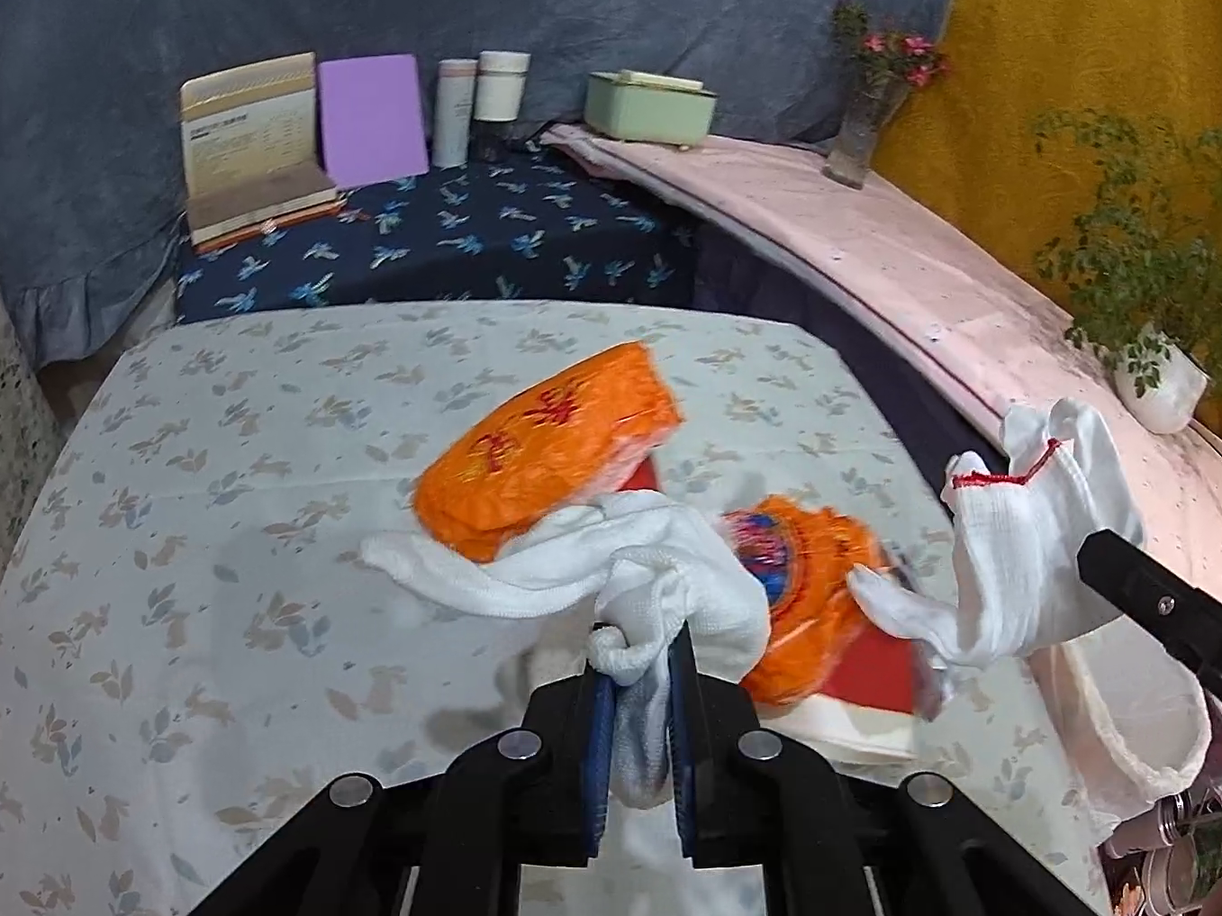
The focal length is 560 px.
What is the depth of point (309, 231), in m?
0.542
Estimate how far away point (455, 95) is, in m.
0.678
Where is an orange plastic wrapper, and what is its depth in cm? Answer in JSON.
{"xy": [570, 439], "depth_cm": 25.4}
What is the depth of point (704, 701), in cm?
9.1
